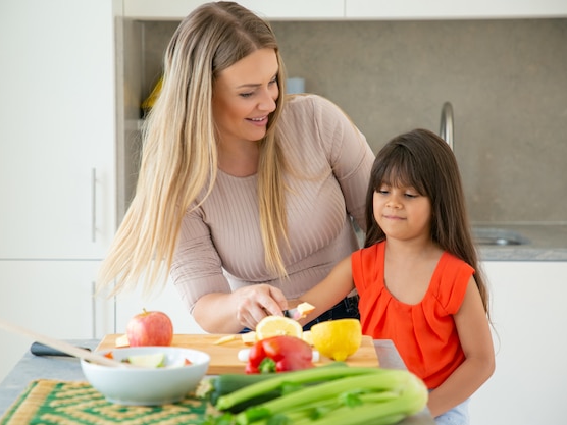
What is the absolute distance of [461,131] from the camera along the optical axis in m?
3.55

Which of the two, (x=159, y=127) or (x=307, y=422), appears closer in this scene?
(x=307, y=422)

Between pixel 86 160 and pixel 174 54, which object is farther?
pixel 86 160

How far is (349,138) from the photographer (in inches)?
82.3

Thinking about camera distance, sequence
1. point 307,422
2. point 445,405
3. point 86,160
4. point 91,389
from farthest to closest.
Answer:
point 86,160, point 445,405, point 91,389, point 307,422

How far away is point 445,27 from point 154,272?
6.66 ft

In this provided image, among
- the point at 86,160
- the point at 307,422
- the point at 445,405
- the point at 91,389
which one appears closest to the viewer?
the point at 307,422

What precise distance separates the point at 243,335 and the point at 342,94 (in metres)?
2.14

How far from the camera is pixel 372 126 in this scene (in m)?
3.57

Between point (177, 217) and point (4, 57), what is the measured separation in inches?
53.5

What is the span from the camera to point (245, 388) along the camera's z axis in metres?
1.10

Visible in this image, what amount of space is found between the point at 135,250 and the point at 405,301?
21.7 inches

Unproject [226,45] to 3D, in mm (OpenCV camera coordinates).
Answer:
(-112, -330, 1874)

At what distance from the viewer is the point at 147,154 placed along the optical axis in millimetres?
1983

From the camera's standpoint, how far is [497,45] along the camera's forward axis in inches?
138

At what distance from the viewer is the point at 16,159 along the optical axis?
3.02 metres

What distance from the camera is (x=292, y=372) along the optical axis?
114cm

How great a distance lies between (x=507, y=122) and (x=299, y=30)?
0.85 meters

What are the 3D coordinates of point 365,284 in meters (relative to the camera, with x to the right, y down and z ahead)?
(0.17, 0.15, 1.97)

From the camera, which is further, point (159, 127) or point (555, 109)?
point (555, 109)

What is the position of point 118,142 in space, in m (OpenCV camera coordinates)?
(-0.53, -0.23, 3.04)

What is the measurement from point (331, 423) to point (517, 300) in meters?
2.02

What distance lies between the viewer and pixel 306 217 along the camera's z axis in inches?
80.8
